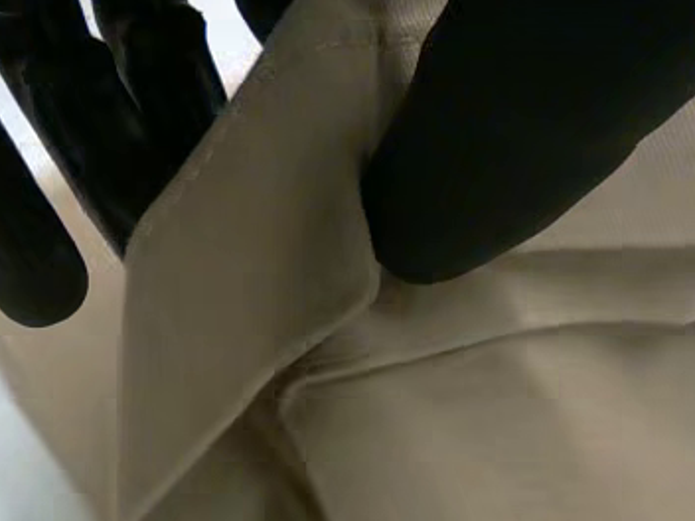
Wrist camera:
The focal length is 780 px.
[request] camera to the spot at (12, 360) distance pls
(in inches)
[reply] Approx. 10.2 in
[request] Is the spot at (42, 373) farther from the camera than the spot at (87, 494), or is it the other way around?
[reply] The spot at (42, 373)
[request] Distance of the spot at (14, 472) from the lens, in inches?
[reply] Approx. 8.9 in
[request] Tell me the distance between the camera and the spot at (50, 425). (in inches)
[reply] Approx. 9.4 in
